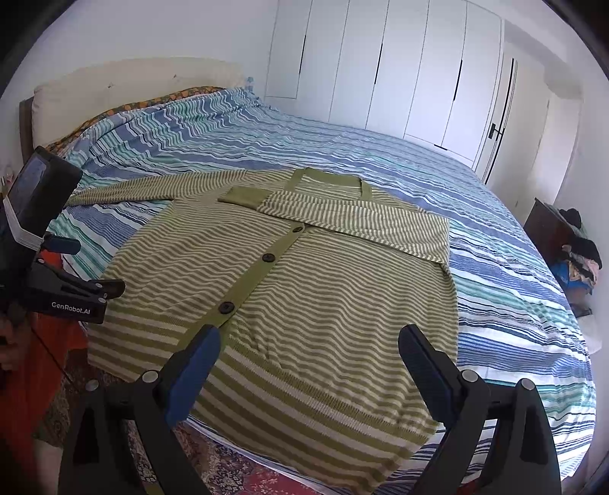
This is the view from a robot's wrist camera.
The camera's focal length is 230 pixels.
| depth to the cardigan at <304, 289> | 25 centimetres |
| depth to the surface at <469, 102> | 145 centimetres |
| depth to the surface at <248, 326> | 20 centimetres |
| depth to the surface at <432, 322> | 23 centimetres |
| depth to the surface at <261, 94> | 206 centimetres |
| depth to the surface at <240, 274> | 25 centimetres |
